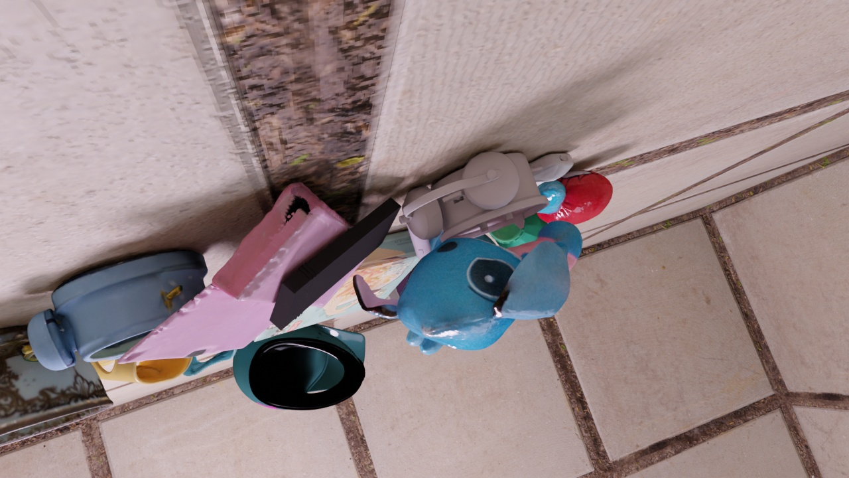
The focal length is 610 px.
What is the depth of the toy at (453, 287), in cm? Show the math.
Edge pixels: (370, 313), (579, 230)
Real span ≈ 20.9 cm
Span in the image = √((579 − 370)² + (313 − 230)²) = 225 px
Depth = focal length × real span / span in the image = 610 × 20.9 / 225 = 56.7 cm
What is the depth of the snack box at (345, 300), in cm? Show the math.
Edge pixels: (257, 340), (399, 231)
Real span ≈ 22.0 cm
Span in the image = √((399 − 257)² + (340 − 231)²) = 179 px
Depth = focal length × real span / span in the image = 610 × 22.0 / 179 = 75.0 cm
